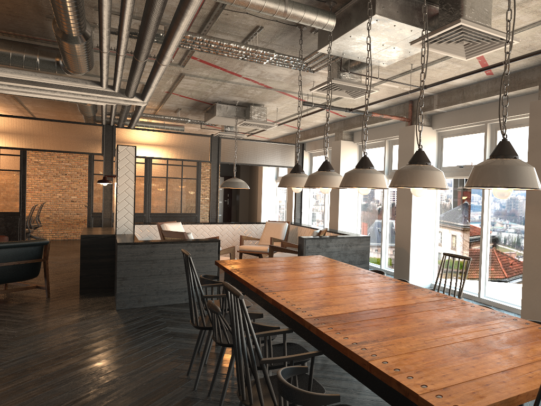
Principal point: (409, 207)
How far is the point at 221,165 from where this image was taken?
16.8 m

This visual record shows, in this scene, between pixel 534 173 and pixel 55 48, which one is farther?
pixel 55 48

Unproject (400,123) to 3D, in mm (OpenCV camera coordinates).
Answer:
(-174, -1537, 8096)

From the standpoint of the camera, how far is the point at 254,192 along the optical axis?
52.0ft

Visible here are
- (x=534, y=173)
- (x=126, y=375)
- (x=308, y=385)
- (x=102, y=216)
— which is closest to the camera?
(x=534, y=173)

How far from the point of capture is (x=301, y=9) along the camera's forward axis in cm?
336

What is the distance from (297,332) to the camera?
8.85 feet

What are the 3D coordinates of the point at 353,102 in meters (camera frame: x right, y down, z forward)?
(-0.98, -1.81, 7.61)

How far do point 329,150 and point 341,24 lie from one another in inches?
290

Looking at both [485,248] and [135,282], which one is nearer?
[135,282]

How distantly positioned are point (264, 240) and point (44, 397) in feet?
19.7

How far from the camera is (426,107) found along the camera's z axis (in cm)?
701

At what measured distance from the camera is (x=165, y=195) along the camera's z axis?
10.3 m

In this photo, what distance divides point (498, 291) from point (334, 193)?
15.4ft

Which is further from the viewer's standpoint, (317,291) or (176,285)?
(176,285)

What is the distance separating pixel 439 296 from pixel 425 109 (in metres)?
4.46

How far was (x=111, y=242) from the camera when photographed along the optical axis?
6.31m

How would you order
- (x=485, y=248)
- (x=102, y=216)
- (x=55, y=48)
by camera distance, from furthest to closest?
(x=102, y=216)
(x=485, y=248)
(x=55, y=48)

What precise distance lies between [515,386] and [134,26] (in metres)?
4.81

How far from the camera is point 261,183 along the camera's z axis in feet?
46.1

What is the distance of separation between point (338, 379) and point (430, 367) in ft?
6.53

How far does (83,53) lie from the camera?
419 cm

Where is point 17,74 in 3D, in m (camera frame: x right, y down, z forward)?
(-4.43, -1.50, 4.96)
